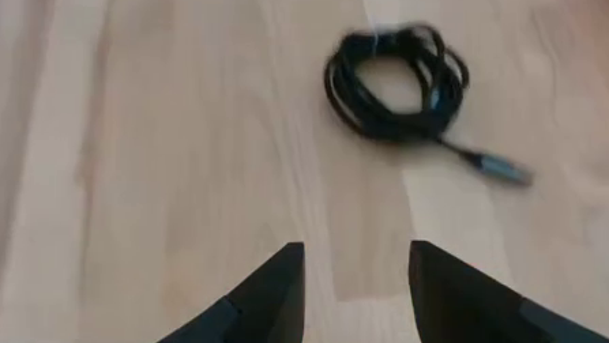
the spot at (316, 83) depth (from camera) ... 29.0 cm
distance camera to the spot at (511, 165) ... 24.8 cm
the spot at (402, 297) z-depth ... 22.5 cm
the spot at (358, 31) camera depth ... 30.7 cm
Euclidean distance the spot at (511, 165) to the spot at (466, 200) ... 3.3 cm
